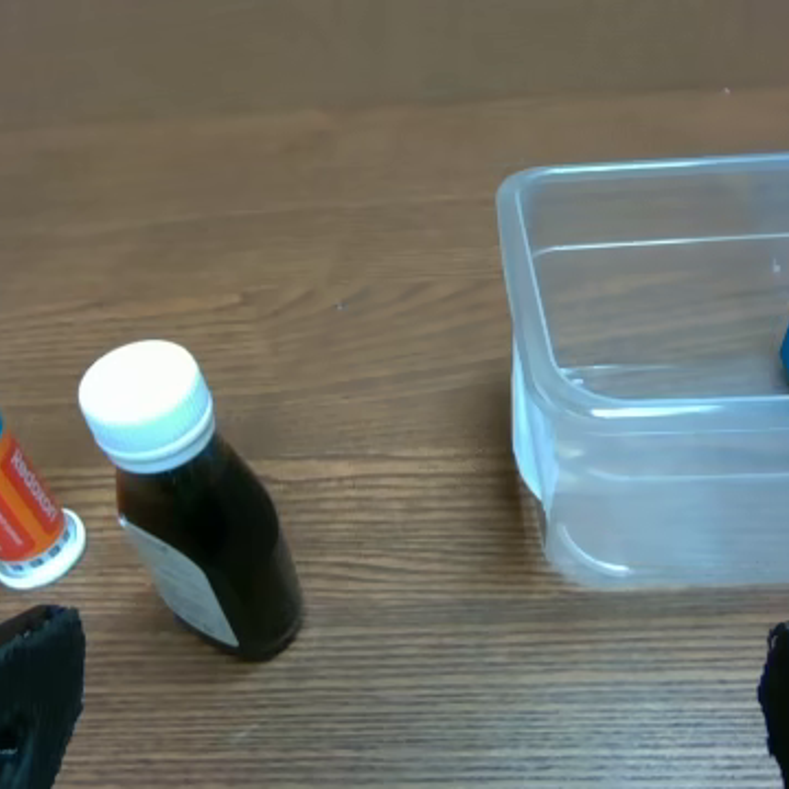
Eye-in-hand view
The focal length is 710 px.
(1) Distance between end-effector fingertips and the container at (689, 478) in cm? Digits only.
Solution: 13.4
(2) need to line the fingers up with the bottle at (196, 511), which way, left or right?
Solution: left
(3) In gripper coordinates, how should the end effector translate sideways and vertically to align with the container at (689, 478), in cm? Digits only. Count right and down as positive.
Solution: [7.8, 3.9]
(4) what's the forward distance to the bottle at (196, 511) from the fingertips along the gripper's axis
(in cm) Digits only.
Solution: 8.6
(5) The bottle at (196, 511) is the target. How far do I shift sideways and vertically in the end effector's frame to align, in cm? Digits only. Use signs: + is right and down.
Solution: [-5.9, 3.9]
